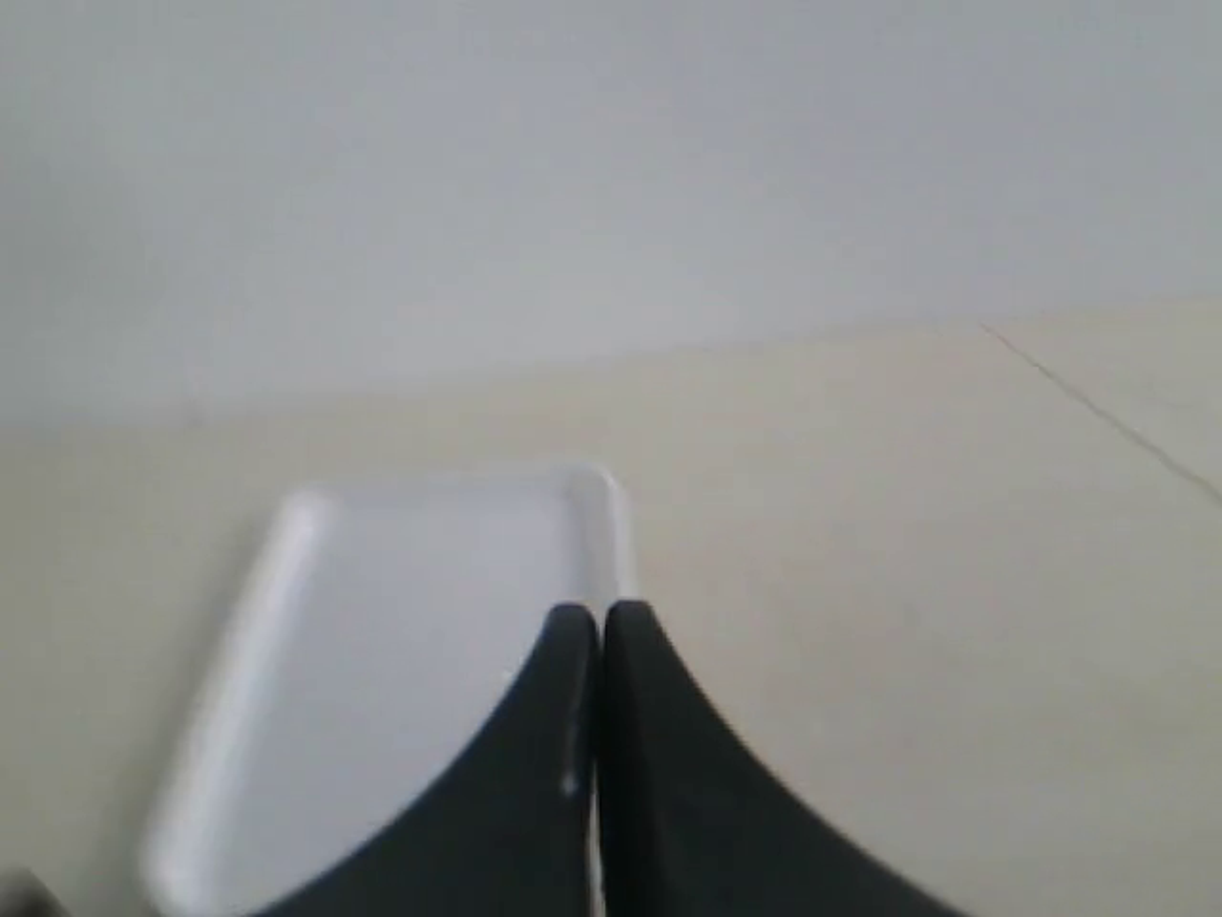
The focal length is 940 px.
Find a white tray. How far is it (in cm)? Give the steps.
Pixel: (388, 616)
Edge pixels: (146, 842), (542, 468)
Apparent size = √((542 − 146)² + (842 − 468)²) = 545 px
Real size ≈ 28.5 cm
Depth = focal length × real size ÷ apparent size = 940 × 28.5 ÷ 545 = 49.2 cm
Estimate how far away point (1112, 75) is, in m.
0.638
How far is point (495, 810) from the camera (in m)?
0.073
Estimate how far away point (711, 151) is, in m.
0.634
